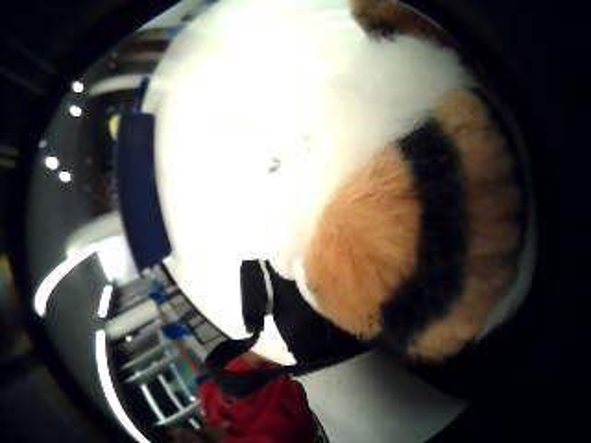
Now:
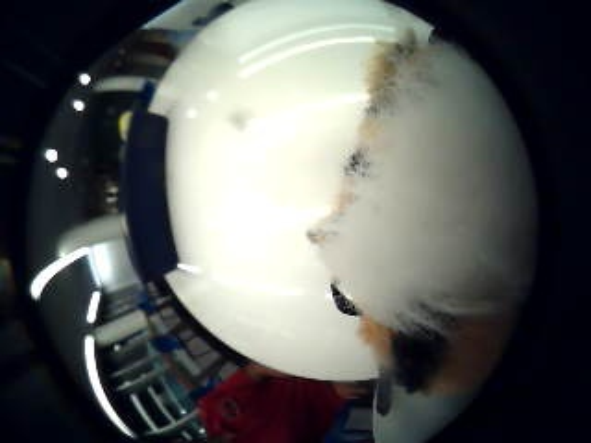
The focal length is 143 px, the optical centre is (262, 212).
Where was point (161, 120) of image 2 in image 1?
[149, 119]
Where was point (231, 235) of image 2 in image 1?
[205, 225]
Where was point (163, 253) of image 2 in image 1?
[158, 244]
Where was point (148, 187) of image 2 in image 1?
[140, 183]
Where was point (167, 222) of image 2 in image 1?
[159, 214]
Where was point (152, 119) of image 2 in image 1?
[139, 118]
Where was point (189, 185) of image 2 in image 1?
[172, 179]
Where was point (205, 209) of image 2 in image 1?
[185, 201]
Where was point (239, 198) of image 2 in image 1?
[207, 190]
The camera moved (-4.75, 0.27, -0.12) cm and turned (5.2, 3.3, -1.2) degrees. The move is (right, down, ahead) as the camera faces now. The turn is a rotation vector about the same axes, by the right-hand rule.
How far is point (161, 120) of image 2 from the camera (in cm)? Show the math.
In image 1: (149, 119)
Lens distortion: too large to triangulate
Depth by eye ~ 23.2 cm
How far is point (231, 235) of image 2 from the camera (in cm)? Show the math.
In image 1: (205, 225)
Lens distortion: small
With the camera's turn undone = (205, 225) rotated by (-5.2, -3.3, 1.2) degrees = (194, 237)
Parallax in x = 194 - 231 = -37 px
Pixels from centre = 194 - 262 = -68 px
Depth = (focal length * move right - pixels from centre * move ahead) / parallax = (143 * (-4.75) - (-68) * (-0.12)) / (-37) = (-679.25 - 8.16) / (-37) = -687.41 / (-37) = 18.6 cm
